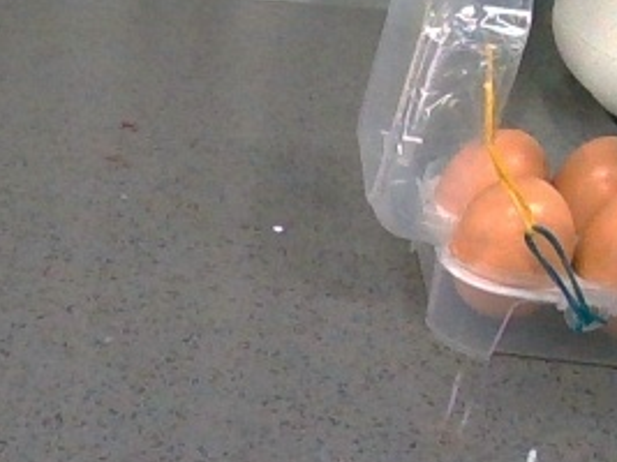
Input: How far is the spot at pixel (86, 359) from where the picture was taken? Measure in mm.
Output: 321 mm
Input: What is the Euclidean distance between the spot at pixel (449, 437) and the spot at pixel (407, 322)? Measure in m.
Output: 0.067 m
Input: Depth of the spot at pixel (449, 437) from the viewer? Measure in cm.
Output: 31.6 cm
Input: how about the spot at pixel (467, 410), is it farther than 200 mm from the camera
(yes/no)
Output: yes
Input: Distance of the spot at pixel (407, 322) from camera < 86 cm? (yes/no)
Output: yes
